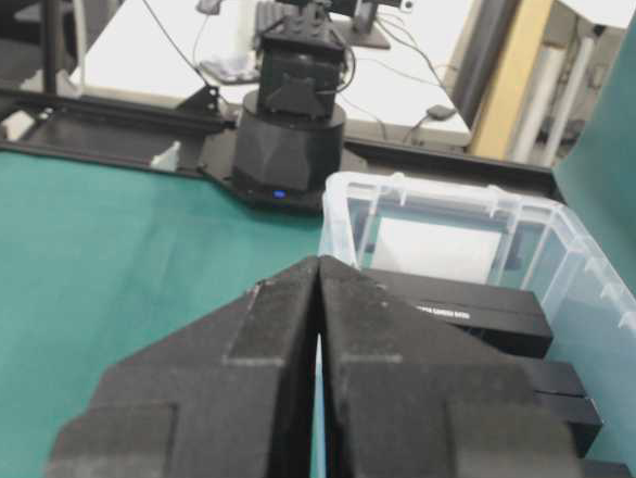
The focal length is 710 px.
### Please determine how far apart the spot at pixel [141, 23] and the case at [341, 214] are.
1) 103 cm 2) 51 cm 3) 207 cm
1)

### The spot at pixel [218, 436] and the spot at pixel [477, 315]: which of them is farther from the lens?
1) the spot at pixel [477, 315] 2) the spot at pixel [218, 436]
1)

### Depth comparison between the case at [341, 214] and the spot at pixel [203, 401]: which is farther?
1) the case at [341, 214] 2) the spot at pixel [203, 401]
1)

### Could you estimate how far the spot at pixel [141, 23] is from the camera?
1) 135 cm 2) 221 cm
1)

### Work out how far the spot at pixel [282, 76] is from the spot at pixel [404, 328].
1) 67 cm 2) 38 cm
1)

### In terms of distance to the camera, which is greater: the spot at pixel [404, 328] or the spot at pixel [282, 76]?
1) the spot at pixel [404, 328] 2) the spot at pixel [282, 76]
2)

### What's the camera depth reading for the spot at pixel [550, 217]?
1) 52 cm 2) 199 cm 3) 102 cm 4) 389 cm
1)

